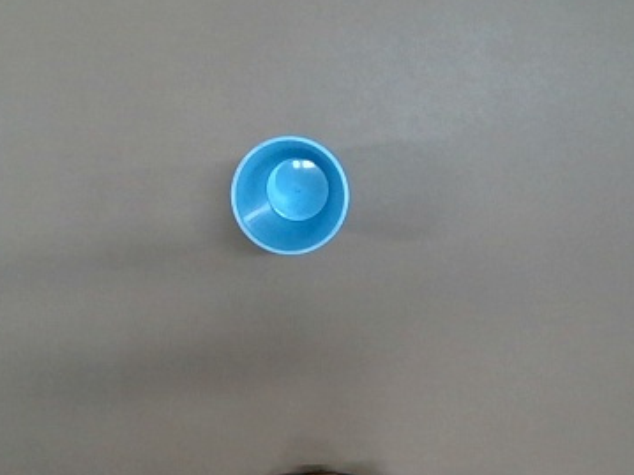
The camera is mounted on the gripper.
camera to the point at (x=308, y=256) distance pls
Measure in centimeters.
59.5 cm.
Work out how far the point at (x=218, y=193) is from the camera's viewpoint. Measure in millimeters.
591 mm.
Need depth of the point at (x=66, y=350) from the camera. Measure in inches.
24.1 in.
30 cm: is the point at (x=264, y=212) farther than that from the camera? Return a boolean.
True
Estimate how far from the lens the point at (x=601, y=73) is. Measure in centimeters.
56.6 cm.
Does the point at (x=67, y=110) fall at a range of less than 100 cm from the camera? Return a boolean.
True
